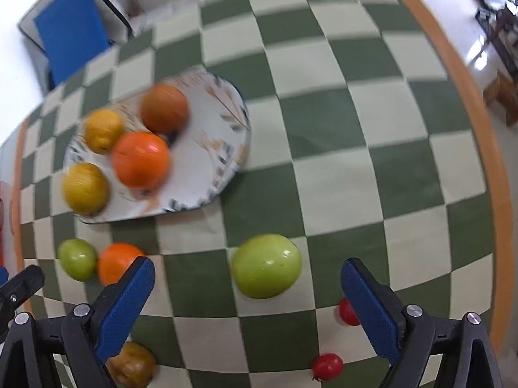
Input: How far off is the green fruit located at [75, 253] from whoever took this picture?
Output: About 23.8 cm
Input: depth from camera for the oval floral plate
Output: About 24.8 cm
Input: Planning a pinch grasp: is the round green apple located at [267, 264] narrower than the 3 cm finger gap?
Output: No
Input: Which is more close to camera, the round green apple located at [267, 264] or the tangerine located at [140, 156]?
Output: The round green apple
